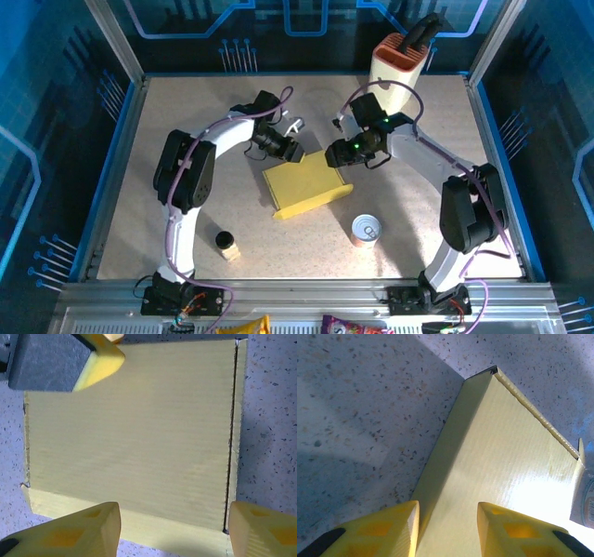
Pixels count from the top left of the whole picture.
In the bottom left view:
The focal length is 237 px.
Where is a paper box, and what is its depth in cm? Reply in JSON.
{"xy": [133, 442], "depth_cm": 18.5}
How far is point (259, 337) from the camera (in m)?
0.177
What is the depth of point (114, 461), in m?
0.193
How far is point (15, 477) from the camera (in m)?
0.284
